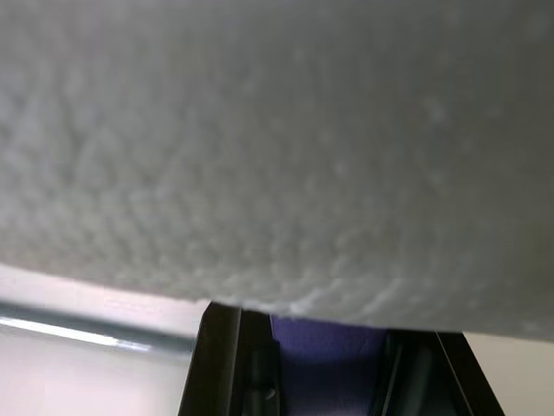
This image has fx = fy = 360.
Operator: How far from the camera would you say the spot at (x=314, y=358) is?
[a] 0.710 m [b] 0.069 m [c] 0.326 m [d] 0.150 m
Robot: [b]
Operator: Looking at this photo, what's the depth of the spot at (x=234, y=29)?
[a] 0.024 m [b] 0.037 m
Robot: [b]
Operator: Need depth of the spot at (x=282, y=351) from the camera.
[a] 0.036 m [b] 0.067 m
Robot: [b]
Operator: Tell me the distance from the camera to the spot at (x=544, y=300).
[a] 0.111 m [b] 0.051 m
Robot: [b]
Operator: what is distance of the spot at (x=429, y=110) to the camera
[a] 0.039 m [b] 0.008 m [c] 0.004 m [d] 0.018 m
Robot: [a]
